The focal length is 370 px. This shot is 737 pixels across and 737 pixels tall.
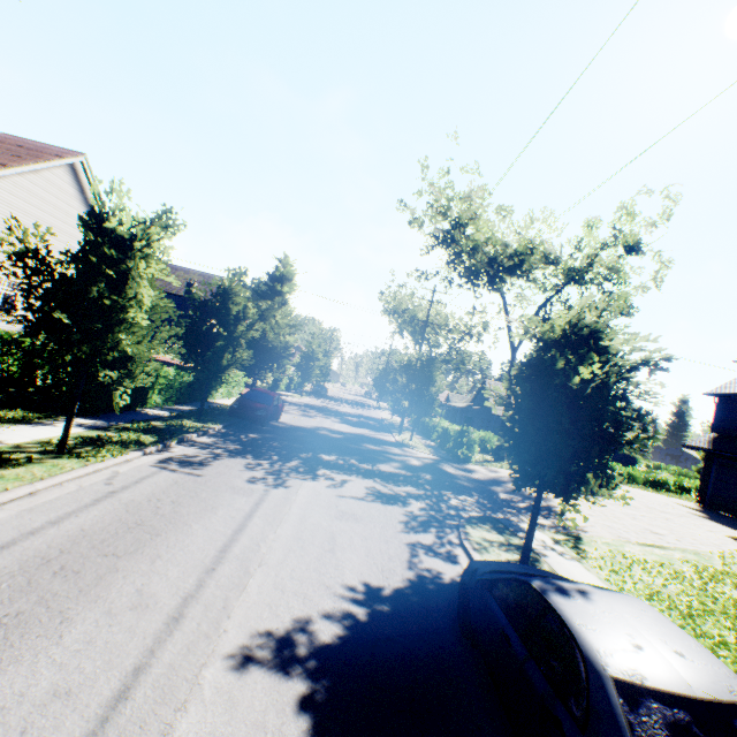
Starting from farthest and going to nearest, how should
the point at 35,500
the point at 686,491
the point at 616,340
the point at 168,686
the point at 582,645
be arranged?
1. the point at 686,491
2. the point at 616,340
3. the point at 35,500
4. the point at 168,686
5. the point at 582,645

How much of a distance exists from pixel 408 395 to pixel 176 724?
23.5 metres

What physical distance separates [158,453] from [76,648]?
7545 mm

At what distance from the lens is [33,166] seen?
1953 cm

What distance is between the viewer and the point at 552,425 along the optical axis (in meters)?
7.45

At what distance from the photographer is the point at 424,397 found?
85.3 ft

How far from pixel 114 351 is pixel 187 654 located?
7.31 meters

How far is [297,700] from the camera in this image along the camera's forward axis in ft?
12.6

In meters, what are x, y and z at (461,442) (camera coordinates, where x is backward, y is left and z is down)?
(-23.33, -5.87, 4.70)

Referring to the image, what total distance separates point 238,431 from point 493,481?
12.6 metres

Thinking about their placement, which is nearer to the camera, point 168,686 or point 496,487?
point 168,686

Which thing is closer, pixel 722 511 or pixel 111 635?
pixel 111 635

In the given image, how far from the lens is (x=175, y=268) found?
4941 cm

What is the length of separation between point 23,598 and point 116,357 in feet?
18.9

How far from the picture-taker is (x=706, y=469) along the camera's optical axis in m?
22.6

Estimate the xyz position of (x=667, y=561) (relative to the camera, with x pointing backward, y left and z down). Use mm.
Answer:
(-10992, -8914, 5754)

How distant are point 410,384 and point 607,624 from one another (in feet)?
75.0

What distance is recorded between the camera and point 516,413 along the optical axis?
8.37m

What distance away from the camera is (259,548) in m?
6.68

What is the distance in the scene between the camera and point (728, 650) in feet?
23.4

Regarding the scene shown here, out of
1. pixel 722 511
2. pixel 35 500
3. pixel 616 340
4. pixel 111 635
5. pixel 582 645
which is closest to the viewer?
pixel 582 645

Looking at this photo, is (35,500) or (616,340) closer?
(35,500)

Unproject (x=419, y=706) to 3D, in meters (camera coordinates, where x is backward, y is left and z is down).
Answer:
(-4.13, -0.57, 3.79)
